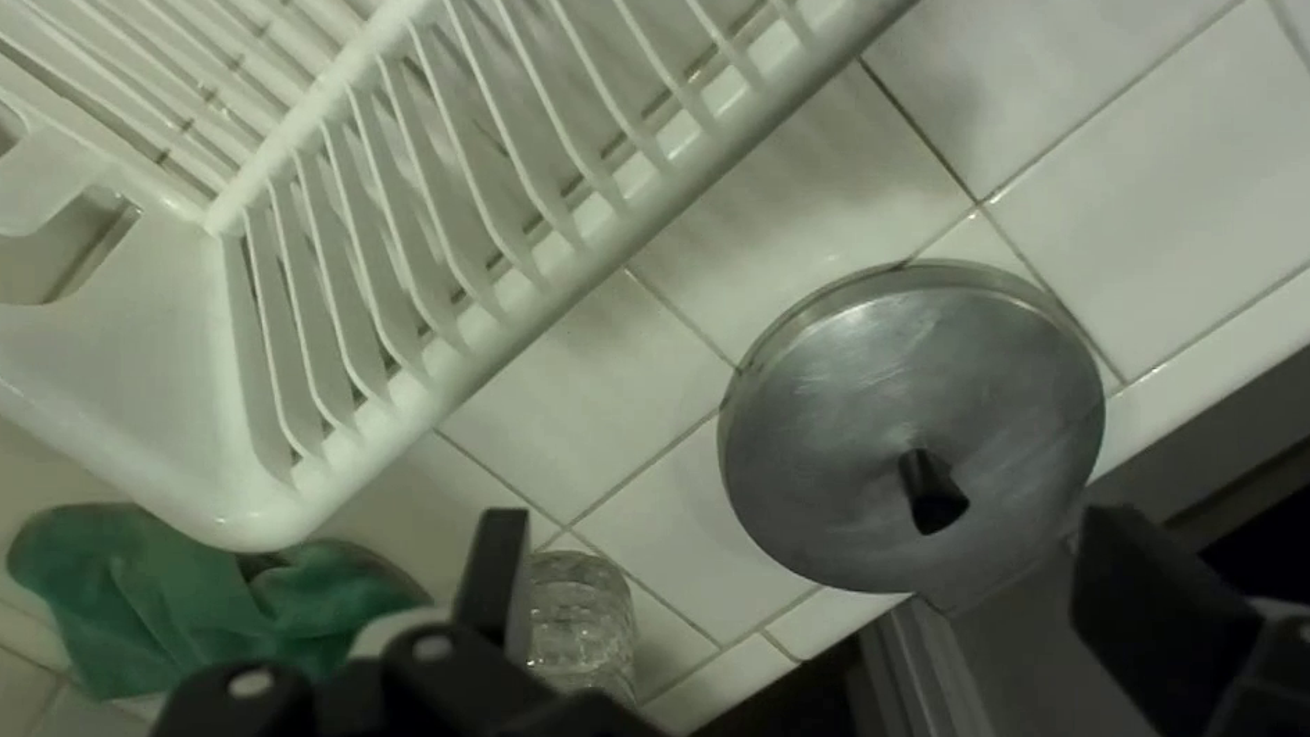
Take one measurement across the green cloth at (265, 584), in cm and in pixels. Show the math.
Real size: about 15.6 cm
Endpoints: (50, 606), (393, 572)
Apparent size = sqrt((393 - 50)^2 + (606 - 572)^2) = 345 px
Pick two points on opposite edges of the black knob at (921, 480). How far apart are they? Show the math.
Real size: about 3.3 cm
Endpoints: (904, 452), (948, 523)
Apparent size = sqrt((948 - 904)^2 + (523 - 452)^2) = 84 px
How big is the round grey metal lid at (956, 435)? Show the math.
Real size: about 14.9 cm
Endpoints: (729, 392), (1092, 462)
Apparent size = sqrt((1092 - 729)^2 + (462 - 392)^2) = 370 px
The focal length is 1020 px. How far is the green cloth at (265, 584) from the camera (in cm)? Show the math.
Depth = focal length * real size / apparent size = 1020 * 15.6 / 345 = 46.1 cm
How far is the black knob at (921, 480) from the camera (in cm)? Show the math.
Depth = focal length * real size / apparent size = 1020 * 3.3 / 84 = 40.1 cm
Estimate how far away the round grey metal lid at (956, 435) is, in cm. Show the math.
Depth = focal length * real size / apparent size = 1020 * 14.9 / 370 = 41.1 cm
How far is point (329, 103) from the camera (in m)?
0.345
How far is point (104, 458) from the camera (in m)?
0.293
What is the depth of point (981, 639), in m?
1.720
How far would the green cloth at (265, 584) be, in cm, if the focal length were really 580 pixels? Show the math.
Depth = focal length * real size / apparent size = 580 * 15.6 / 345 = 26.2 cm
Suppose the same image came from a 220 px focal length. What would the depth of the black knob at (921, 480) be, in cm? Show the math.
Depth = focal length * real size / apparent size = 220 * 3.3 / 84 = 8.6 cm
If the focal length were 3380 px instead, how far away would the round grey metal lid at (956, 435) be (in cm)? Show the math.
Depth = focal length * real size / apparent size = 3380 * 14.9 / 370 = 136.1 cm
